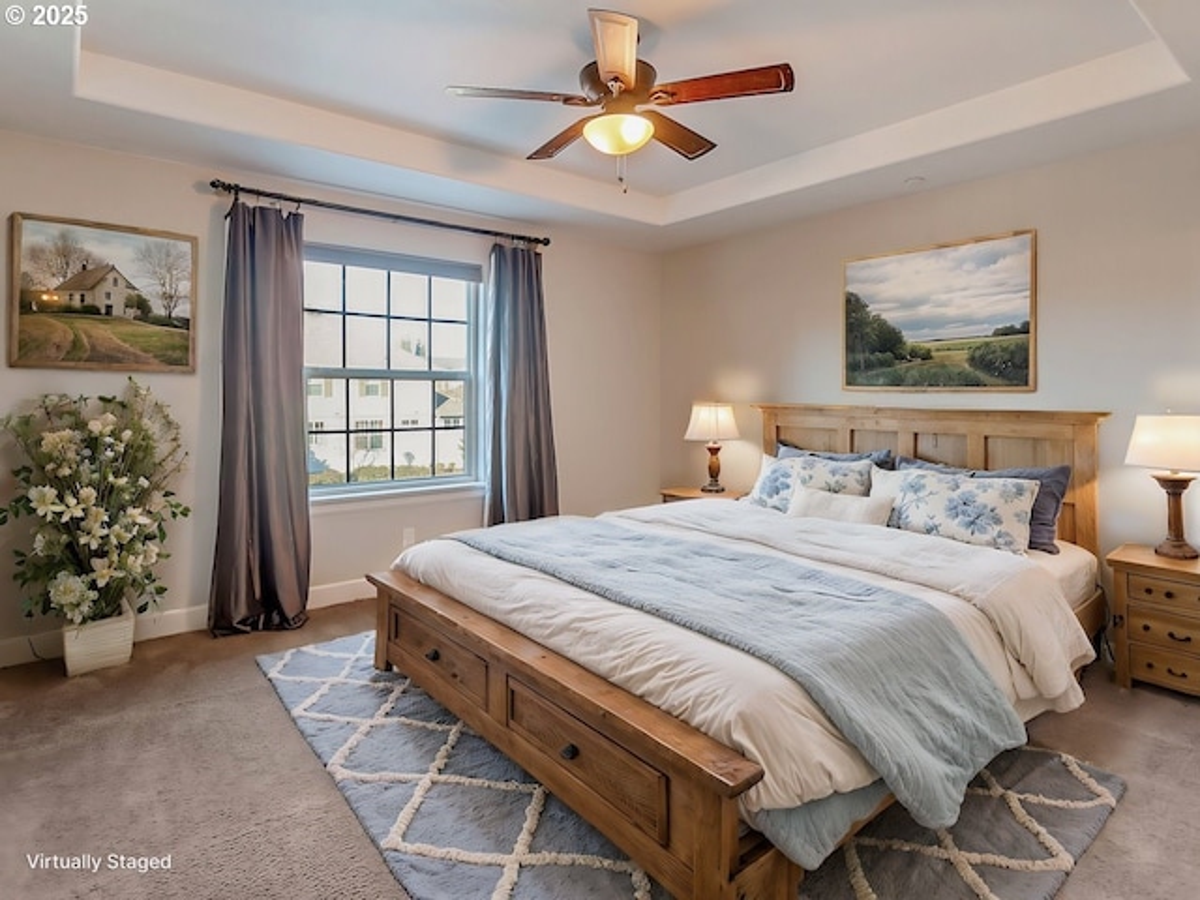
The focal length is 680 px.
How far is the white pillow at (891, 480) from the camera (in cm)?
353.9
